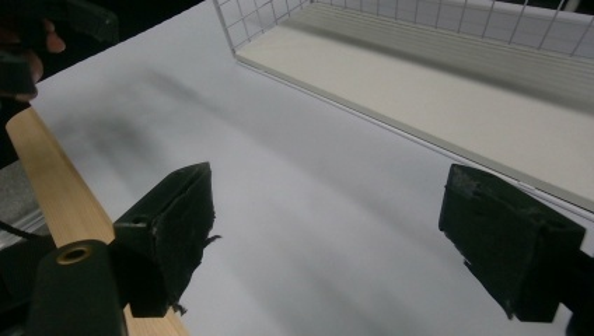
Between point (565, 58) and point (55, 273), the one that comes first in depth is point (55, 273).
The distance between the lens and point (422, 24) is 0.354 meters.
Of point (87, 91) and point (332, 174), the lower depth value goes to point (332, 174).
